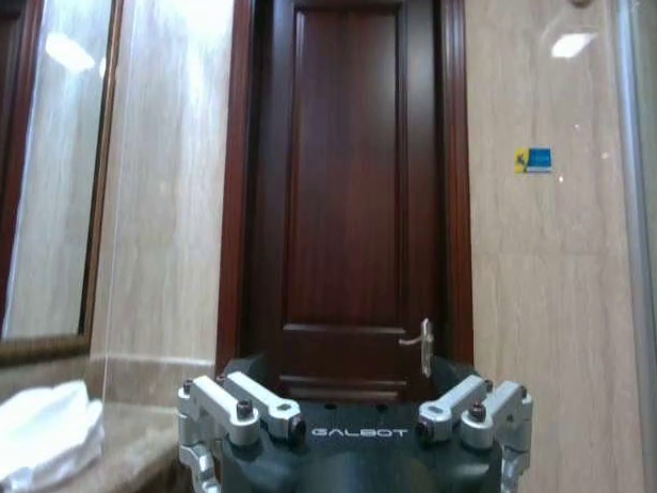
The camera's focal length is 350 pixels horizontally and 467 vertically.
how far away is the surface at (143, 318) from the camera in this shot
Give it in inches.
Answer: About 42.5 inches.
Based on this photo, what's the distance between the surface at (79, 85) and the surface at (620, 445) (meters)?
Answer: About 1.879 meters.
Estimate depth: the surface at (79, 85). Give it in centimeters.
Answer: About 115.4 centimeters.
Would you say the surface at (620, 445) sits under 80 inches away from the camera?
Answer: Yes.
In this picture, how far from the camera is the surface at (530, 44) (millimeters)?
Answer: About 1102 millimeters.
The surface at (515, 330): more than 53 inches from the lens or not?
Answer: No.
